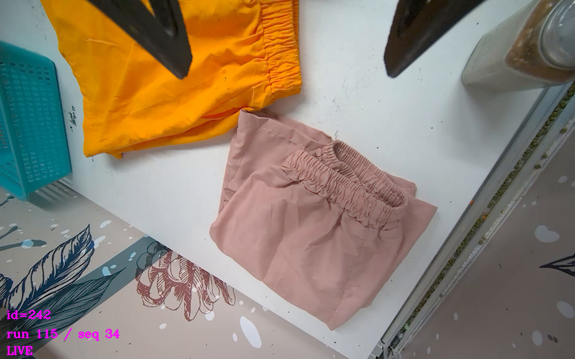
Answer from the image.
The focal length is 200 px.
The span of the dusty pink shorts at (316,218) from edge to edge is 30.1 centimeters.
